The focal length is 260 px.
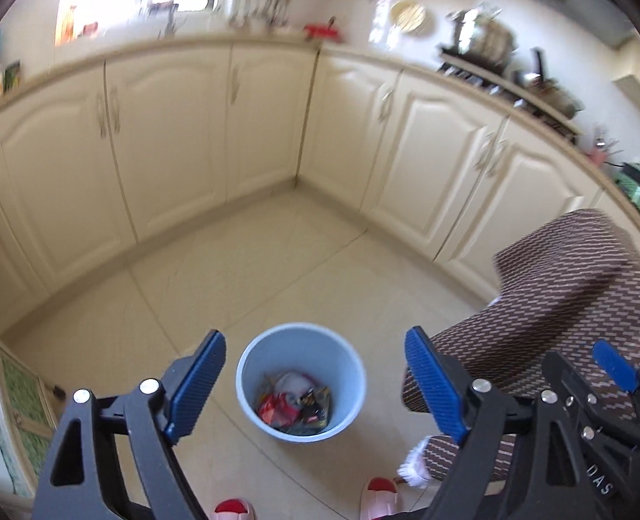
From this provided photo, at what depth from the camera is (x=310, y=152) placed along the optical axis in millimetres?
1208

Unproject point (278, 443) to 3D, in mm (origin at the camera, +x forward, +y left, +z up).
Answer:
(548, 104, -467)

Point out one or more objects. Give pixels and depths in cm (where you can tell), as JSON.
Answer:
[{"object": "patterned panel", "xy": [16, 403]}, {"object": "light blue bin", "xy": [299, 348], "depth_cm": 57.7}]

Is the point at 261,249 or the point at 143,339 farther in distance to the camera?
the point at 261,249

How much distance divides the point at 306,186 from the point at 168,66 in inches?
37.10

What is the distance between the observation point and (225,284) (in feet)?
2.883

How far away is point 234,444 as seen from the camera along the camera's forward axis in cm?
52.3

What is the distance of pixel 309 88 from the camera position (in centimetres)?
100.0

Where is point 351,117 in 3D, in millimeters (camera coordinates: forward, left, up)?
(974, -131, 587)

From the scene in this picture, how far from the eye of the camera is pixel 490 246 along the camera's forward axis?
2.719 feet

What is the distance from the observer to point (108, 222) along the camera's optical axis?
669 millimetres

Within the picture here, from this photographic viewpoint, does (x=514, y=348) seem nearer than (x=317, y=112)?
Yes

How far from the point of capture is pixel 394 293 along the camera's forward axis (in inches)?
38.93

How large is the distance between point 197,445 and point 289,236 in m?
0.866

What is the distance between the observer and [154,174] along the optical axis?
0.726m

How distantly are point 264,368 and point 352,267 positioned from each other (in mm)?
592

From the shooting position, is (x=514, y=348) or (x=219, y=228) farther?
(x=219, y=228)

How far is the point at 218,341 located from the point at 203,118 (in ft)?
2.928
